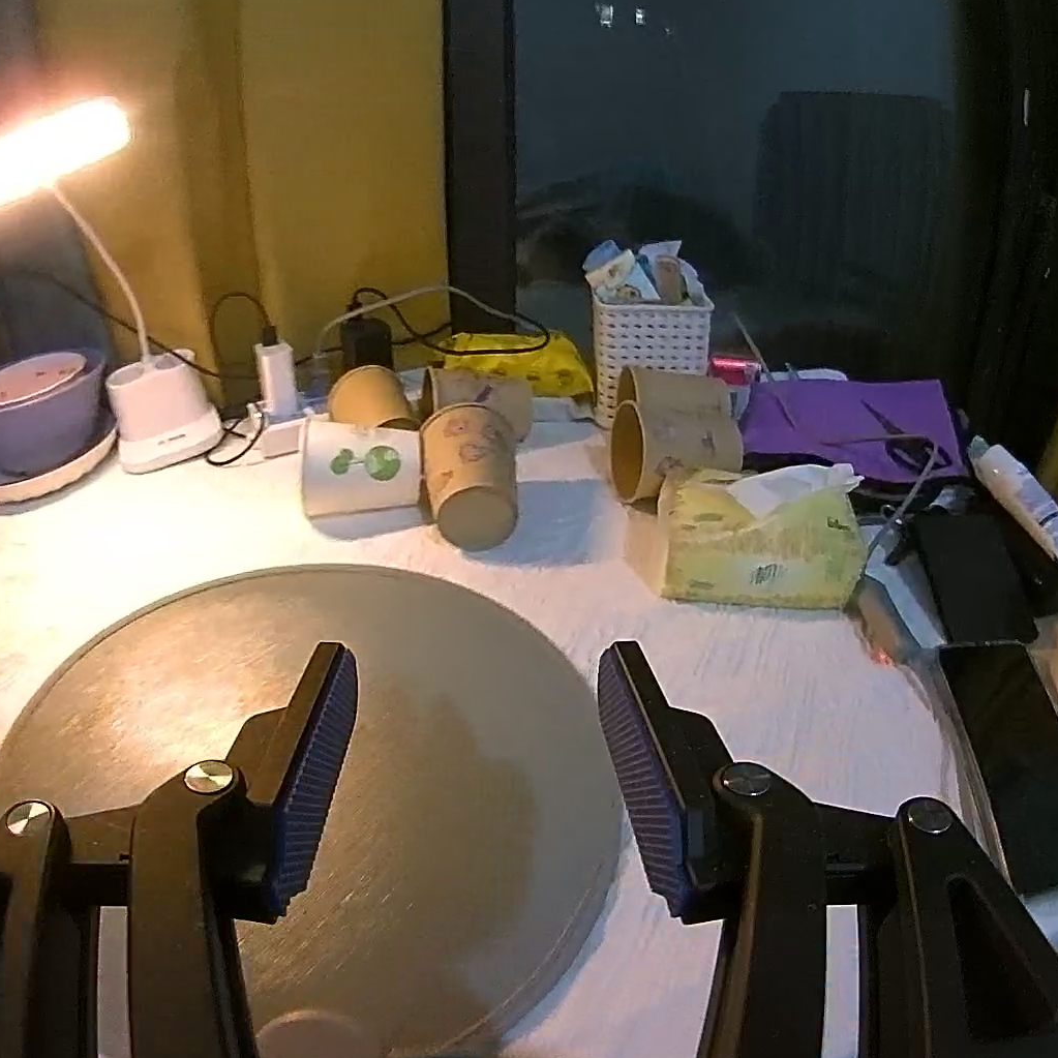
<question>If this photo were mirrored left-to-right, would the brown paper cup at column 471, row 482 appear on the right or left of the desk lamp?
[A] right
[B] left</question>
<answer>B</answer>
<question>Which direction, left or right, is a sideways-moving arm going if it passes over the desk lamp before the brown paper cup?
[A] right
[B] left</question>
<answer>A</answer>
